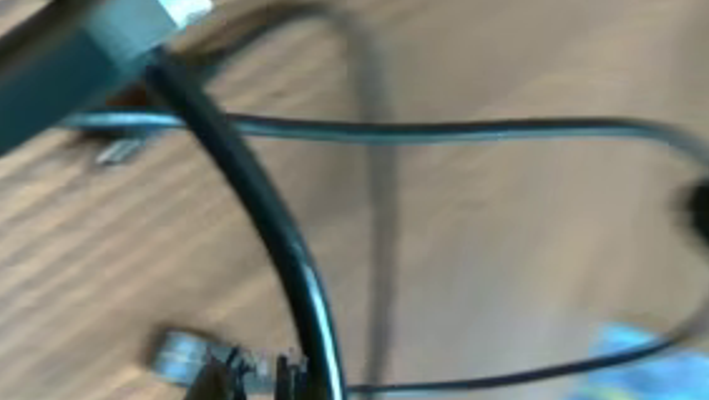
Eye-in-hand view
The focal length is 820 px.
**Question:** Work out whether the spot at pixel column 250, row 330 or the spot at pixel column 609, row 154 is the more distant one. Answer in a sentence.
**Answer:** I'd go with the spot at pixel column 609, row 154.

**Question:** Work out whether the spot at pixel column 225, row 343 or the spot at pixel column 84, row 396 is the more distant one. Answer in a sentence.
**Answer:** I'd go with the spot at pixel column 225, row 343.

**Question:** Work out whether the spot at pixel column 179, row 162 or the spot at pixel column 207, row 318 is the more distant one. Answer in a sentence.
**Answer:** I'd go with the spot at pixel column 207, row 318.

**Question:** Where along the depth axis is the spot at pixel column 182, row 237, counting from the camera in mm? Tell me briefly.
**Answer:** Roughly 194 mm.

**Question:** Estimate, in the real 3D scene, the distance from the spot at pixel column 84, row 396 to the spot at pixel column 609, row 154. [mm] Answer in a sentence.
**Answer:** I'd say 558 mm.

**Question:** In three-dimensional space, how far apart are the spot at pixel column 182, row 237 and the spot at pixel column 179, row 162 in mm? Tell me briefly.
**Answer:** approx 20 mm

